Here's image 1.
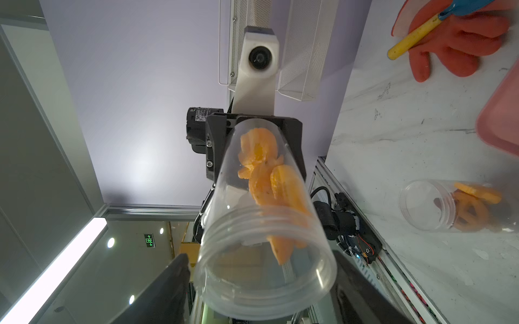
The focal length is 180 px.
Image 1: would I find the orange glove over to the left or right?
right
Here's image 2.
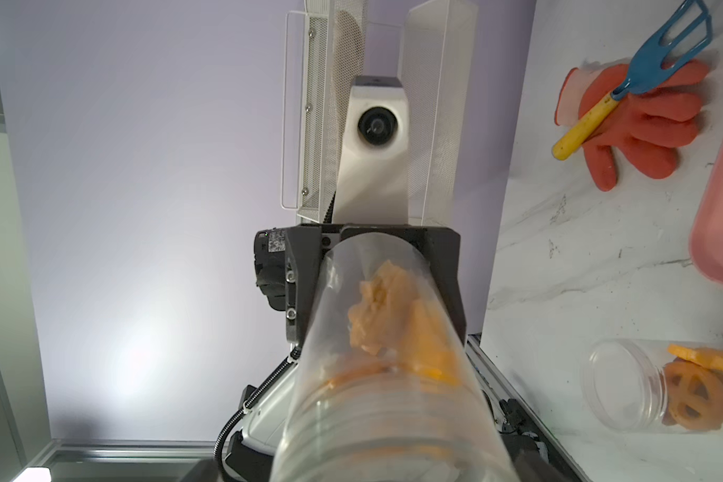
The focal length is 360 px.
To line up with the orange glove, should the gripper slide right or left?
right
